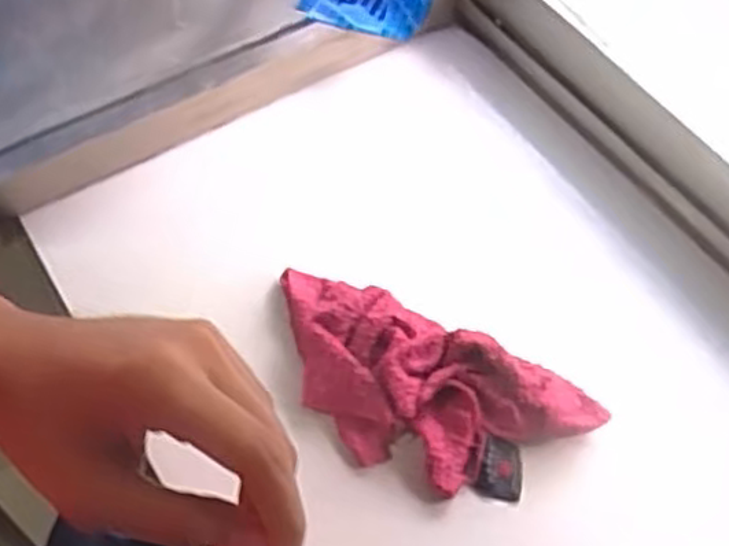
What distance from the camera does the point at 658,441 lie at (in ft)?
1.917

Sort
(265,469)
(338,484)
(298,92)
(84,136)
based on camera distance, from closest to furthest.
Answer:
1. (265,469)
2. (338,484)
3. (84,136)
4. (298,92)

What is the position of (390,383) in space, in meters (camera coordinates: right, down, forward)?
(0.017, 0.070, 0.571)

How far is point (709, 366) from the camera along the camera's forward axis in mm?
613

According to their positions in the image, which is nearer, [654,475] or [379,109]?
[654,475]

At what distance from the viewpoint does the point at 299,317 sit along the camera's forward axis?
1.983ft

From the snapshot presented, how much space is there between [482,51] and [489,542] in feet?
1.404

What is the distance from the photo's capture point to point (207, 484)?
29.8 centimetres

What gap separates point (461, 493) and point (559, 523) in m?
0.061

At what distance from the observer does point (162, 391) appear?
28.3cm

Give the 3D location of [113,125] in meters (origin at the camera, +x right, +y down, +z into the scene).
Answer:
(-0.191, -0.112, 0.675)

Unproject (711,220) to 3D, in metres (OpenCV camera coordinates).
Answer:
(0.256, -0.039, 0.670)

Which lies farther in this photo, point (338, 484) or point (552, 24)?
point (552, 24)

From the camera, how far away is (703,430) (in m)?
0.586

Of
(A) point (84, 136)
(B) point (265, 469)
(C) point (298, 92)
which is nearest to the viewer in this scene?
(B) point (265, 469)

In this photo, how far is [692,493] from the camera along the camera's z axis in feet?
1.850

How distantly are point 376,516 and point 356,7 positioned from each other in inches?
16.67

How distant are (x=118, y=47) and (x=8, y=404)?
1.580ft

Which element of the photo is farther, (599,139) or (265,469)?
(599,139)

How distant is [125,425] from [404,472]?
305 mm

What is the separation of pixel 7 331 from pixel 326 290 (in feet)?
0.998

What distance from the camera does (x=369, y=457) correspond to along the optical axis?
0.570 meters

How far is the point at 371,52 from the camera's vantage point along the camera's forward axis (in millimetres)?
753
